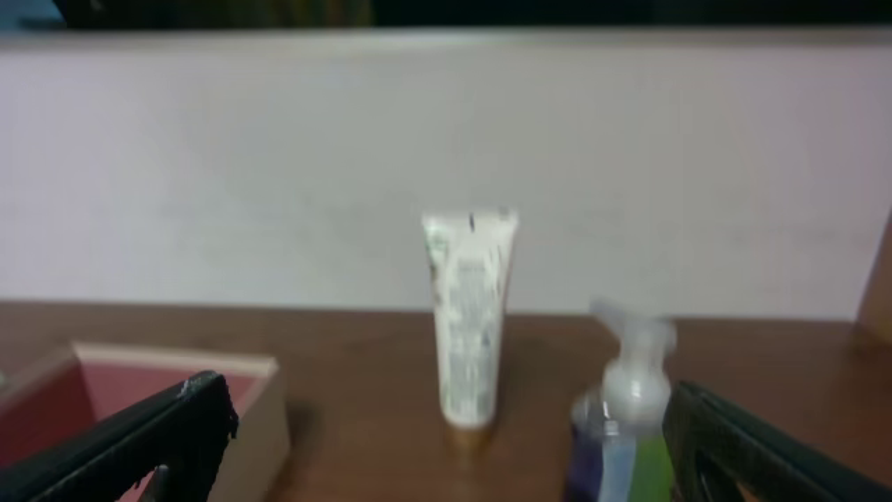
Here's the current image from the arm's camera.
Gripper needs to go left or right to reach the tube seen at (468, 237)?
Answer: Right
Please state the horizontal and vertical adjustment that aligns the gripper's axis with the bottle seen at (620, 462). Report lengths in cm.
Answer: Right 11.4cm and down 17.4cm
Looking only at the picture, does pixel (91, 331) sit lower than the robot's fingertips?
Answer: No
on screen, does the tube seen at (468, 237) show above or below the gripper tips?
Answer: Above
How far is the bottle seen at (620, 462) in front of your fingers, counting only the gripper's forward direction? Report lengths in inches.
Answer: Roughly 5.3in
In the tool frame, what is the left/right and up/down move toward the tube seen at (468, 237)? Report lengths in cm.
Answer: Right 2.0cm and down 6.9cm
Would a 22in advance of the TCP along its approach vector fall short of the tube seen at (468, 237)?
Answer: No
